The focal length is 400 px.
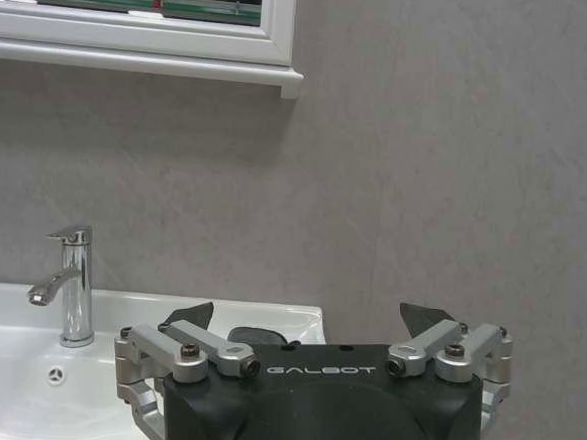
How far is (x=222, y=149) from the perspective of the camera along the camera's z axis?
0.69 m

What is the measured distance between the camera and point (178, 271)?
70.4 cm

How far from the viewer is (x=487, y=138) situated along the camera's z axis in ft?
2.31

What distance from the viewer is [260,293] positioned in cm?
71.6

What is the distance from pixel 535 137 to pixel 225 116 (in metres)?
0.55

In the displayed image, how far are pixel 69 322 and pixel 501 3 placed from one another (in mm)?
902

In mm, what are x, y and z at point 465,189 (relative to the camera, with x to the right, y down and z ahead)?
(309, -56, 713)

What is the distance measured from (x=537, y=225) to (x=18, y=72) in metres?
0.95

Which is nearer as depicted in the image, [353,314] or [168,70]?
[168,70]

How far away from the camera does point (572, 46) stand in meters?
0.69

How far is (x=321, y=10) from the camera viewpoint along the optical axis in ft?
2.19

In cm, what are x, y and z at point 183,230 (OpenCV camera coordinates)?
(-19.5, 1.9, 69.6)

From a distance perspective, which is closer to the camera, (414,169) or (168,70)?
(168,70)

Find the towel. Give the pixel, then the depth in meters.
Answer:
(258,334), 0.610 meters

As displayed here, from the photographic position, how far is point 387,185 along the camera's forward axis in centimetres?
70.7

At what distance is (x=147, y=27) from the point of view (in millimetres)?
552

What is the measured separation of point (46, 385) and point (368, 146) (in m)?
0.64
